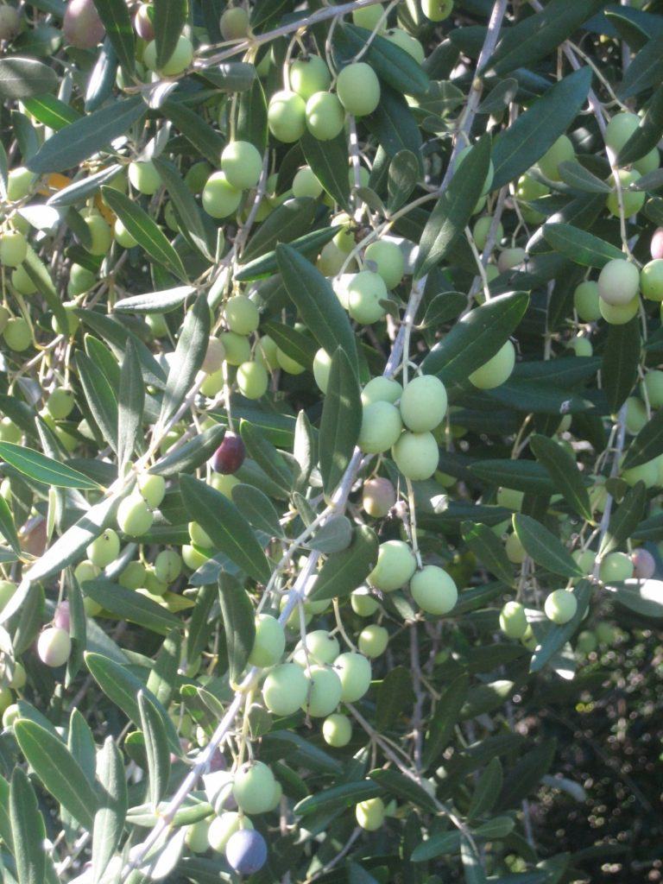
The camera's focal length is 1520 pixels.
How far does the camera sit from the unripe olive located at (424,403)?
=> 51.6 cm
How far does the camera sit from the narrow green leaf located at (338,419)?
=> 52.3 cm
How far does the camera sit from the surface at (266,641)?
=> 51.7 cm
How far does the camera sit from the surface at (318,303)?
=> 54.4 cm
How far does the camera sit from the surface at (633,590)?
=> 63.6 cm
